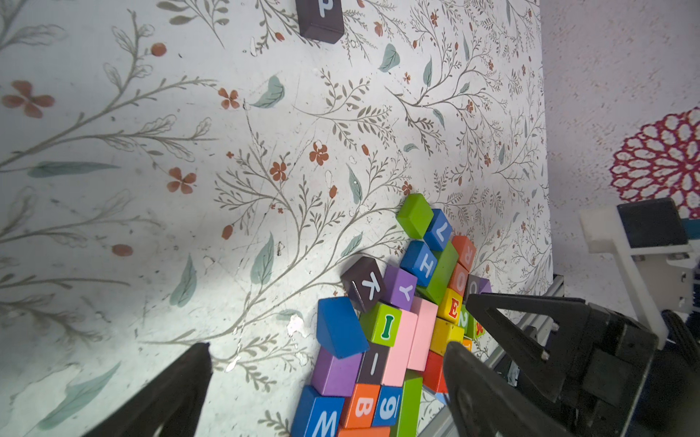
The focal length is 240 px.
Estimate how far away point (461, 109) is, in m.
0.31
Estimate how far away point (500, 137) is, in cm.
37.6
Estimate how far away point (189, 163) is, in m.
0.14
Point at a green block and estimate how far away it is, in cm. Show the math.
Position in the image: (414, 217)
Opposite edges: (406, 232), (424, 197)
Size in pixels = √((424 - 406)² + (232 - 197)²) = 39 px
True size ≈ 3.7 cm
Distance = focal length · true size / size in pixels = 240 · 3.7 / 39 = 22.8 cm
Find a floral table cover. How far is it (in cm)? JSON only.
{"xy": [217, 152], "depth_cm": 14.8}
